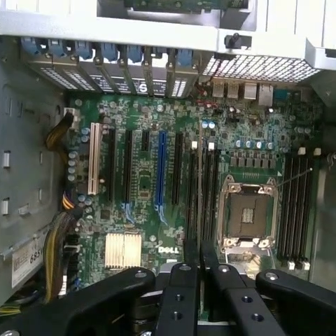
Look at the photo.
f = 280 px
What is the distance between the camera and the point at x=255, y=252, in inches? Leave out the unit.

14.1

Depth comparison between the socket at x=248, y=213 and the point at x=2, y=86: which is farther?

socket at x=248, y=213

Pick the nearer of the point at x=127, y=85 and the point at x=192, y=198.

point at x=127, y=85

